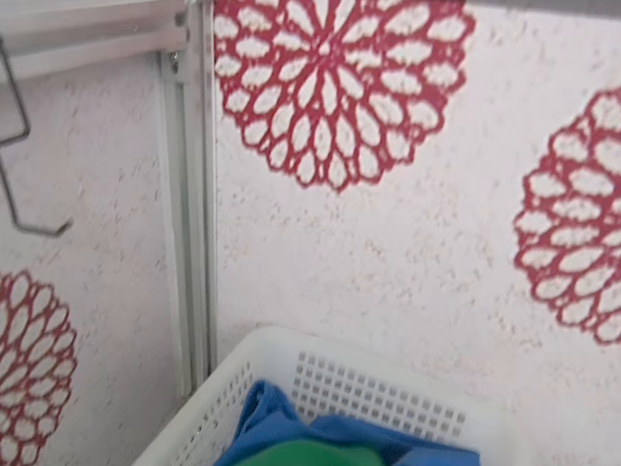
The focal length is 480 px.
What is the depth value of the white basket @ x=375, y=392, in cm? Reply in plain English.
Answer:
The camera is separated from the white basket @ x=375, y=392 by 44.3 cm.
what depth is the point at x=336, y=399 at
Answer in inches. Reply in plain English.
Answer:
The range from the camera to the point at x=336, y=399 is 18.0 in.
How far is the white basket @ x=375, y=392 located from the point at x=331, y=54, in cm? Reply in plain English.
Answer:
The white basket @ x=375, y=392 and the point at x=331, y=54 are 27.7 cm apart.
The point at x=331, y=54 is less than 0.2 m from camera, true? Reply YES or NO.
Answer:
NO.
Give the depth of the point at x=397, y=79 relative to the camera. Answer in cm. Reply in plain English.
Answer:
From the lens, the point at x=397, y=79 is about 38.1 cm away.
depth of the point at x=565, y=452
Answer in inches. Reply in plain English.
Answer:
In camera coordinates, the point at x=565, y=452 has a depth of 17.7 in.
